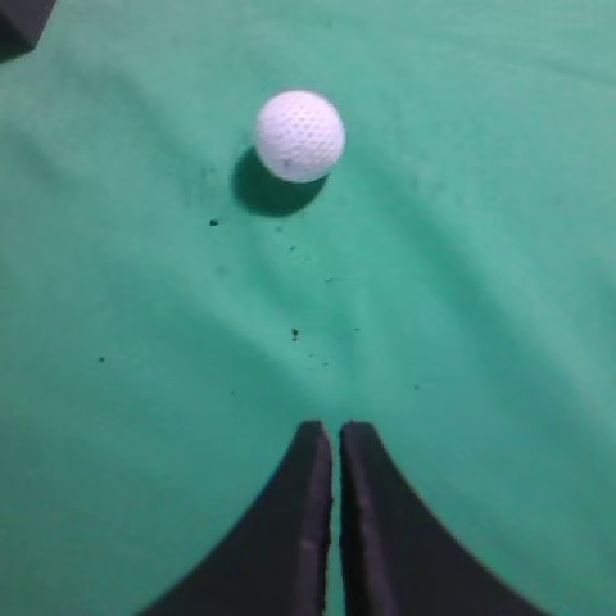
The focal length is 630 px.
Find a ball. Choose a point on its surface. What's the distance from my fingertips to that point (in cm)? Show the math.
Where the fingertips would meet: pixel (329, 416), depth ~ 12.1 cm
Ball: pixel (299, 127), depth ~ 26.7 cm
Forward = object depth - fingertip depth = 26.7 - 12.1 = 14.6 cm
Right of the fingertips ~ -1.4 cm
Down from the fingertips ~ -9.2 cm
Total distance = sqrt(forward**2 + right**2 + down**2) = sqrt(14.6**2 + (-1.4)**2 + (-9.2)**2) = 17.3 cm
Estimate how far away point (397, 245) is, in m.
0.287
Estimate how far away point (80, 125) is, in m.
0.307
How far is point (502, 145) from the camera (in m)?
0.299
